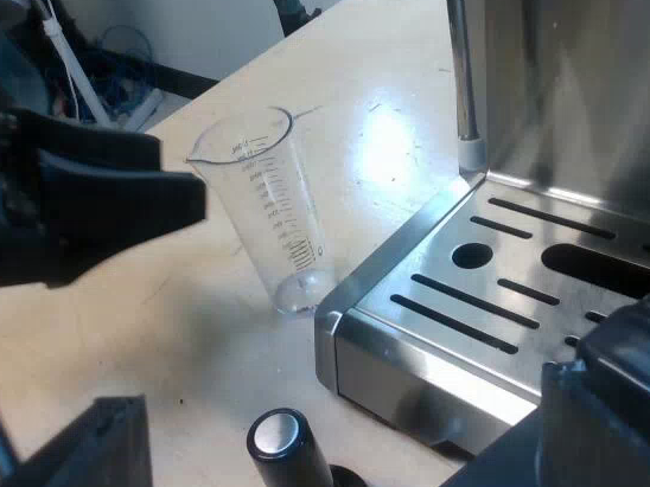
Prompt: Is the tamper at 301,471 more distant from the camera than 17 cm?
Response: yes

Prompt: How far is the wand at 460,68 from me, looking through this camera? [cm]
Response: 32.4 cm

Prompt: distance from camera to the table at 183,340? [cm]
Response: 43.0 cm

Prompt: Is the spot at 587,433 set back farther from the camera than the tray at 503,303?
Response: no

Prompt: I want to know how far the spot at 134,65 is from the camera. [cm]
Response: 251.4 cm

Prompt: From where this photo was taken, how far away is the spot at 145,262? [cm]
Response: 50.3 cm

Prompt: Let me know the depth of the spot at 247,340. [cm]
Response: 41.6 cm

